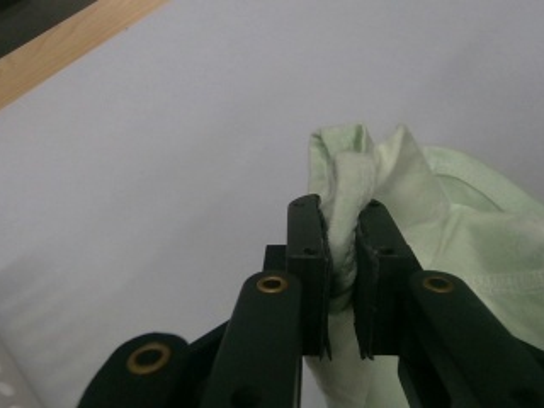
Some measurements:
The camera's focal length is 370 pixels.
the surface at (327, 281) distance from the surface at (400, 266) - 1.6 centimetres.
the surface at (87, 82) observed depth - 31.8 centimetres.
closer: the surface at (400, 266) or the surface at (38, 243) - The surface at (400, 266).
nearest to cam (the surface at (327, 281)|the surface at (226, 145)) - The surface at (327, 281).
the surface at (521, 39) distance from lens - 28.6 centimetres.
